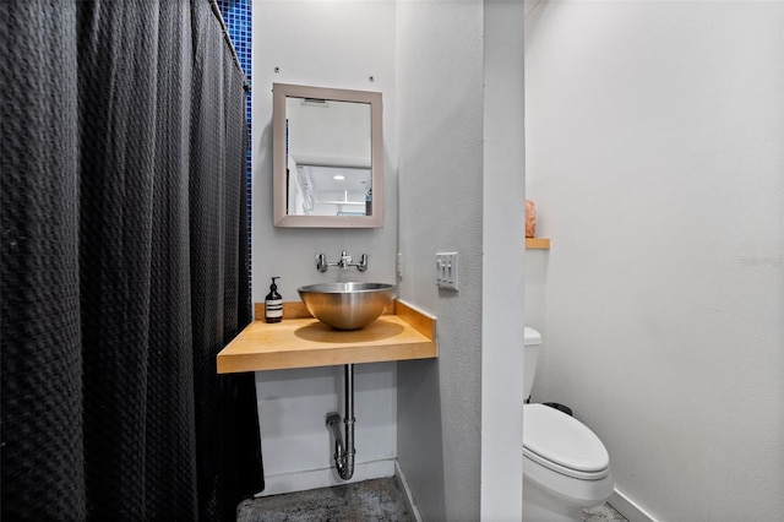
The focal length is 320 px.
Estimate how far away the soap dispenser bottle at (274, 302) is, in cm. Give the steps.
Edges: (274, 276), (273, 323)
True size ≈ 22.1 cm
Size in pixels = √((274 - 273)² + (323 - 276)²) = 47 px
Distance = focal length × true size / size in pixels = 320 × 22.1 / 47 = 150.5 cm
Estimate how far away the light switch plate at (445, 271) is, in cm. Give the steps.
Edges: (447, 251), (447, 290)
True size ≈ 12.7 cm
Size in pixels = 290 - 251 = 39 px
Distance = focal length × true size / size in pixels = 320 × 12.7 / 39 = 104.2 cm
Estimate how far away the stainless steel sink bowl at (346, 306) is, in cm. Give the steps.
Edges: (297, 291), (394, 291)
True size ≈ 36.8 cm
Size in pixels = 394 - 297 = 97 px
Distance = focal length × true size / size in pixels = 320 × 36.8 / 97 = 121.4 cm
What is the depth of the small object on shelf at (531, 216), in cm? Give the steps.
Edges: (530, 199), (530, 238)
True size ≈ 24.4 cm
Size in pixels = 238 - 199 = 39 px
Distance = focal length × true size / size in pixels = 320 × 24.4 / 39 = 200.2 cm
